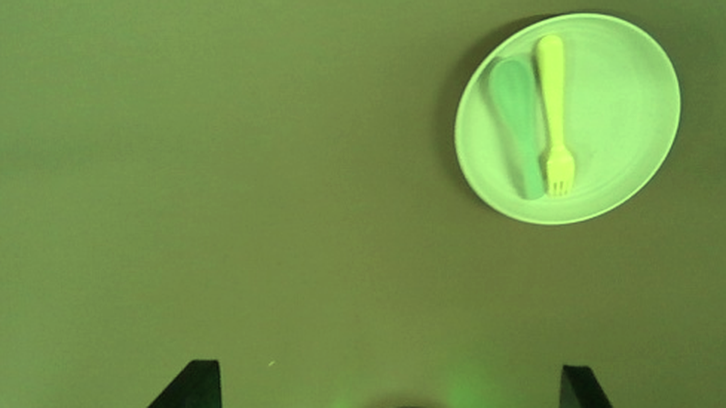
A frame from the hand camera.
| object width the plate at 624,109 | 20 cm |
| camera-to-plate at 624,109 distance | 52 cm |
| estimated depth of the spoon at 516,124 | 51 cm |
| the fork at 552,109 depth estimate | 51 cm |
